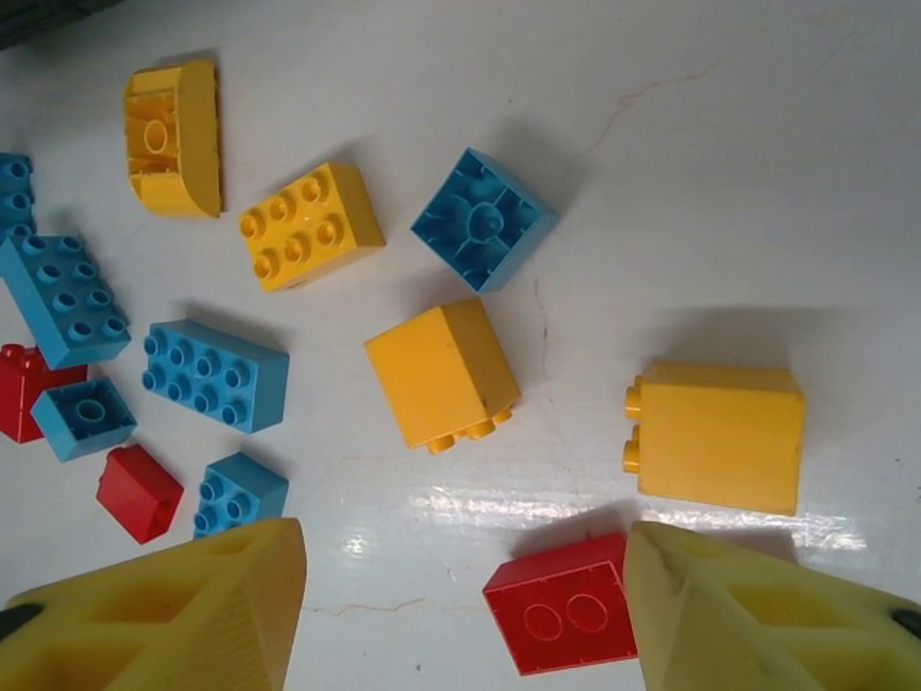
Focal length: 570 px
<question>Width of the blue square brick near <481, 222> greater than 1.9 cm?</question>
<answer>Yes.</answer>
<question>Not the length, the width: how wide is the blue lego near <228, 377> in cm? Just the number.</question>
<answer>3.5</answer>
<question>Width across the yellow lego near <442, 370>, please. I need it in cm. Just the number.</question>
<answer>4.2</answer>
